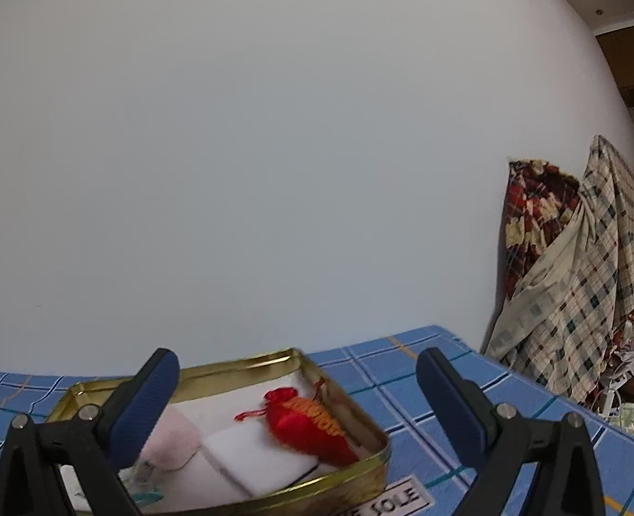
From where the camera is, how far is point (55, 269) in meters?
0.269

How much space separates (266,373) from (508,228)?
0.512 m

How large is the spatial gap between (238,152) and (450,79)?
0.397 meters

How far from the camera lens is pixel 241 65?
312mm

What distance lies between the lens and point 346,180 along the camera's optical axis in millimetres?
384

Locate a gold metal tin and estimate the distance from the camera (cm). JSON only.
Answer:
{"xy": [285, 508], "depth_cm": 11.6}

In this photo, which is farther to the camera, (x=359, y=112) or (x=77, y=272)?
(x=359, y=112)

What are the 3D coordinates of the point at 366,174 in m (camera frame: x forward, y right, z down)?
(0.391, 0.071, -0.117)

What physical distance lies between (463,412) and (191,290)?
34.8 centimetres

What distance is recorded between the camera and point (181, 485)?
0.150 m

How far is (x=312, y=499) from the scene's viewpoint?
0.124 metres

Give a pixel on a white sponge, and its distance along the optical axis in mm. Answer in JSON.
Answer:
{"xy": [257, 458], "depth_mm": 169}

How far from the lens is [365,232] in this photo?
40.5 cm

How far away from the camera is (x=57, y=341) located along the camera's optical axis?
27.5 cm

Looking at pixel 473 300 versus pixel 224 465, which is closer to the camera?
pixel 224 465

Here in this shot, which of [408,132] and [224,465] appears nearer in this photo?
[224,465]

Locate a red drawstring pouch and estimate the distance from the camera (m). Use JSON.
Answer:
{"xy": [309, 423], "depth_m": 0.176}

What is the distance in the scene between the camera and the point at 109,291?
1.006 feet

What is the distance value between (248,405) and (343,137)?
0.353 m

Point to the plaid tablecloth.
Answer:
(479,376)

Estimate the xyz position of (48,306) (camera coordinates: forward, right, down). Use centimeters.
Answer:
(26.6, -37.2, 6.5)
